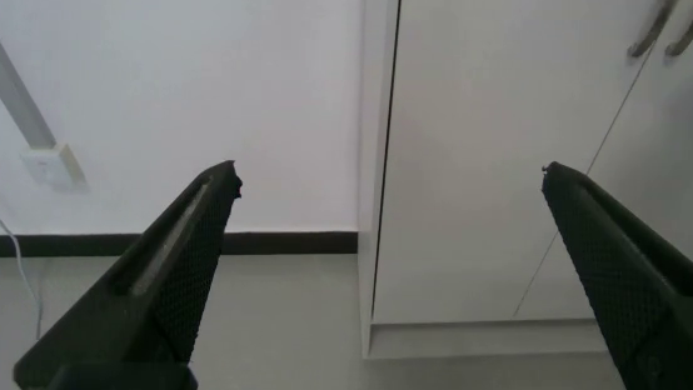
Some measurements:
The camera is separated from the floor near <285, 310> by 66 centimetres.
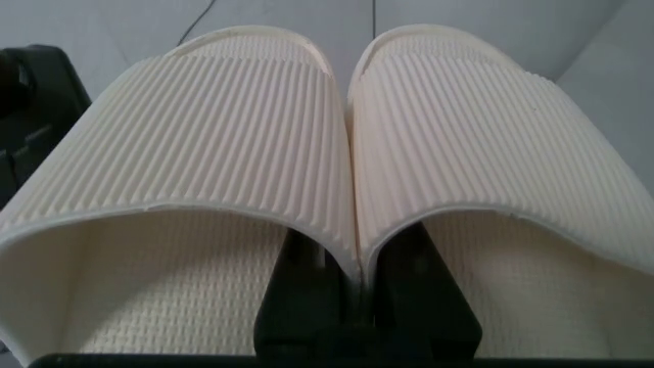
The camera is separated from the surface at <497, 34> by 27 centimetres.
